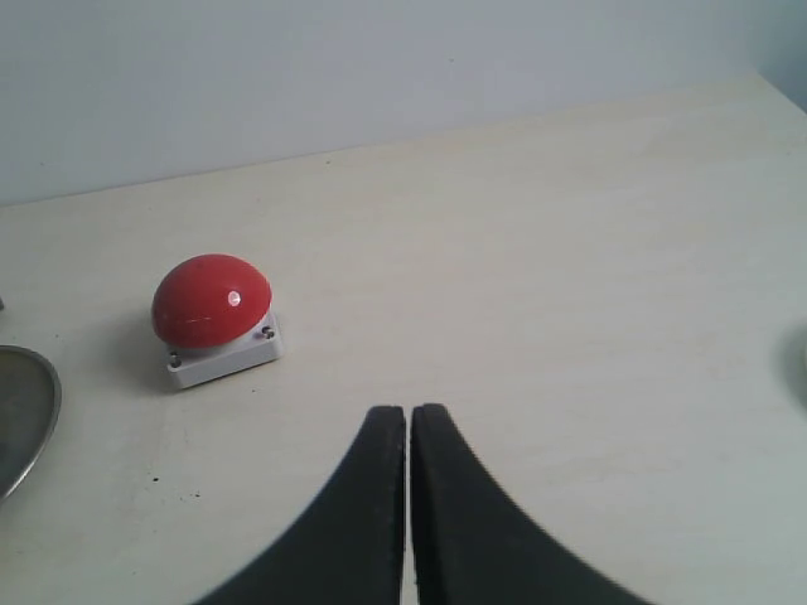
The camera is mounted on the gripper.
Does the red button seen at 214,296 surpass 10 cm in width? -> No
